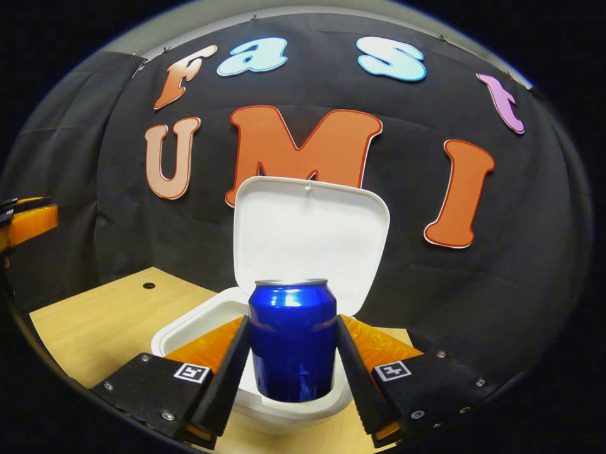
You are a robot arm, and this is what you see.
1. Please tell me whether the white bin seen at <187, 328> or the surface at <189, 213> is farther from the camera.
The surface at <189, 213> is farther.
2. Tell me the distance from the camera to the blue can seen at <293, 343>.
It's about 10.2 cm away.
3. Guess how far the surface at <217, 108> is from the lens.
Close to 41.3 cm.
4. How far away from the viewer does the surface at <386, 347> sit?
Roughly 8.8 cm.
